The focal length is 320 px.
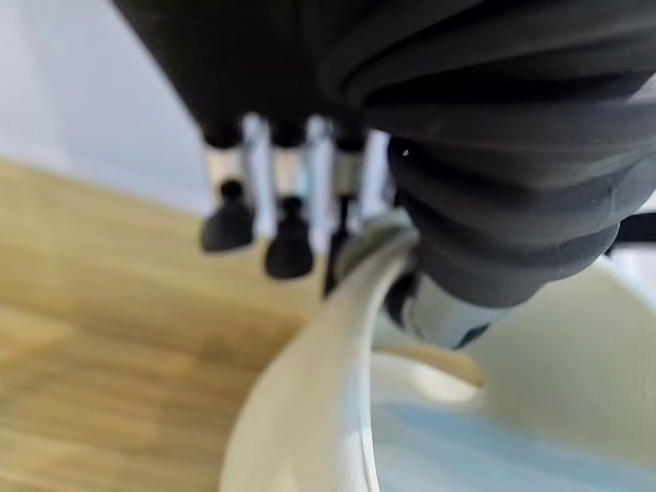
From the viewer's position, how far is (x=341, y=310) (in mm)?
115

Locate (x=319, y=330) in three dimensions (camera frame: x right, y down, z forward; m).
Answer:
(-0.006, 0.025, 0.120)

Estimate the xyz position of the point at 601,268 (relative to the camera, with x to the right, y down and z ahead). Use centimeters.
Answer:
(11.9, 0.2, 14.4)

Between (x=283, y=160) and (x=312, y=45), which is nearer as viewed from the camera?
(x=312, y=45)

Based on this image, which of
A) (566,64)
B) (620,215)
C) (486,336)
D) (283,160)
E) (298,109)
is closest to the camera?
(566,64)

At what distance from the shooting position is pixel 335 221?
0.157 metres

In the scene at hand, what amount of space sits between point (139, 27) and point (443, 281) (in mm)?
94

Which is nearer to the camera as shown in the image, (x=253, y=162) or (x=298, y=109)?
(x=298, y=109)

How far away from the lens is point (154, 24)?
69mm

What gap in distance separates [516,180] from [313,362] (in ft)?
0.276

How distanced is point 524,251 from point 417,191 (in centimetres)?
2.7

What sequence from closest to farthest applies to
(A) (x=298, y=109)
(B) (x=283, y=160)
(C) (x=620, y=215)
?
(C) (x=620, y=215) < (A) (x=298, y=109) < (B) (x=283, y=160)

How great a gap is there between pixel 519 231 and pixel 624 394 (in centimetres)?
14.3

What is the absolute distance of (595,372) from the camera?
15.0cm

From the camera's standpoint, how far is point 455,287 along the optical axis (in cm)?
8.8

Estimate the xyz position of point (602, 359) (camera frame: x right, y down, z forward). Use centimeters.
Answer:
(12.2, 4.3, 14.7)

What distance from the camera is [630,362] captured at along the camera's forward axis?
5.69 inches

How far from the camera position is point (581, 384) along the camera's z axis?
0.507 feet

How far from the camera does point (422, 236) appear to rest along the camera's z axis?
8.6 centimetres

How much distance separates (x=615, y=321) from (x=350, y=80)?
0.157 m

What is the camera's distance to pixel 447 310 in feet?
0.339

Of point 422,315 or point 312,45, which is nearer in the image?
point 312,45
